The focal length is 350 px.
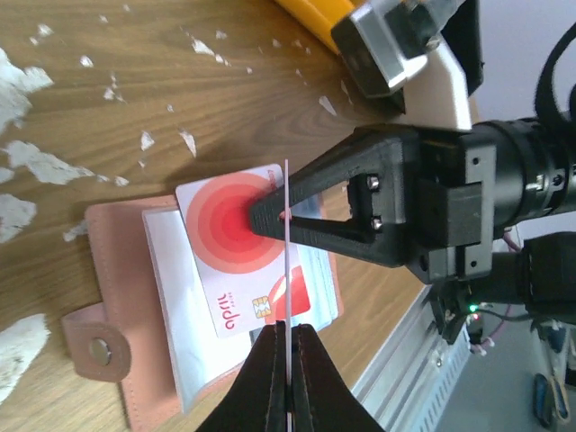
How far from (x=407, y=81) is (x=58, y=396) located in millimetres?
201

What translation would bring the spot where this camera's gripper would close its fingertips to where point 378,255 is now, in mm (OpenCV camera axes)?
(45, -16, 82)

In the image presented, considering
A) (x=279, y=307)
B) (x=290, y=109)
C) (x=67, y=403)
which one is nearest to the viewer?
(x=67, y=403)

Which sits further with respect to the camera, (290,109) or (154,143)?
(290,109)

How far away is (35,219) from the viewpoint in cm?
14.0

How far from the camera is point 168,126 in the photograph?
185mm

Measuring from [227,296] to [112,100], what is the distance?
0.112 meters

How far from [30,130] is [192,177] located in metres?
0.074

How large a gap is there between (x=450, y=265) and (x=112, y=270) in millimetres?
151

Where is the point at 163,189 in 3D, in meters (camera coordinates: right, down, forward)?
(-0.063, -0.015, 0.179)

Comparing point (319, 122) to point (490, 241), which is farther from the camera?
point (319, 122)

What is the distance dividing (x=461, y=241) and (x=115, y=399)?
165 millimetres

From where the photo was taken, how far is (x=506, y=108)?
601 mm

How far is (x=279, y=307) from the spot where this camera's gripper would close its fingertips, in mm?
102

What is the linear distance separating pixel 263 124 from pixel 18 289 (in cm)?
16.0

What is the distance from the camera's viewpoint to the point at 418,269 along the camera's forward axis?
0.165m

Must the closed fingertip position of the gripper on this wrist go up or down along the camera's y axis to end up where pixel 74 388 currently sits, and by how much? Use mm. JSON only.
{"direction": "down", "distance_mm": 35}

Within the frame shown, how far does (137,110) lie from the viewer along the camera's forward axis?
173 mm

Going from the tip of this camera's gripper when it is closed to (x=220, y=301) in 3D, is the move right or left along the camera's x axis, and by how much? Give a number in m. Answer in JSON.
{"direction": "left", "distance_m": 0.035}

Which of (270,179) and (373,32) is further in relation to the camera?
(270,179)

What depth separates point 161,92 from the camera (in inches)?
7.23

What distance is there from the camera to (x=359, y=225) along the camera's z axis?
0.642ft

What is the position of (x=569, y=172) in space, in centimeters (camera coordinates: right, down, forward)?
(13.6, -2.3, 16.8)

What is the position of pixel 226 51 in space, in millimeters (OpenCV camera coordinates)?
(-37, -104, 217)

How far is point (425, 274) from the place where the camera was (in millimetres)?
159

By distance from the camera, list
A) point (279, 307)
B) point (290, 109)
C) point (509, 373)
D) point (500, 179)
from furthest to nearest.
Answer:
point (509, 373) > point (290, 109) > point (279, 307) > point (500, 179)

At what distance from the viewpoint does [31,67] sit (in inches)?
5.65
